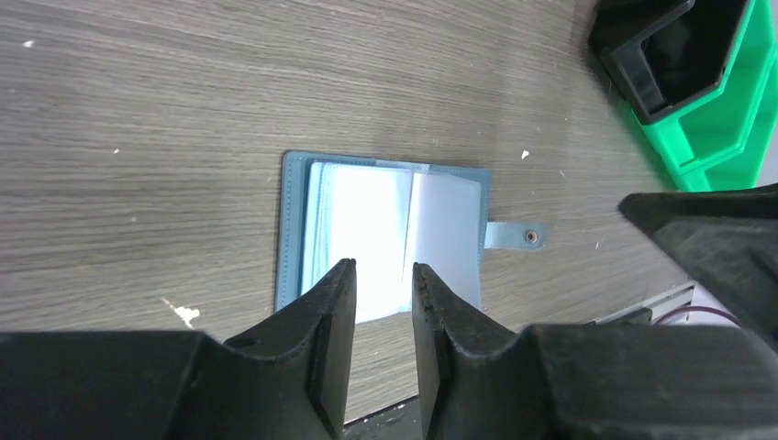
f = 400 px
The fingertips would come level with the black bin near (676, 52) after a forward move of 30.1 centimeters.
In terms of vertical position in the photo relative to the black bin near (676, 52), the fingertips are further down.
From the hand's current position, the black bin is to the right.
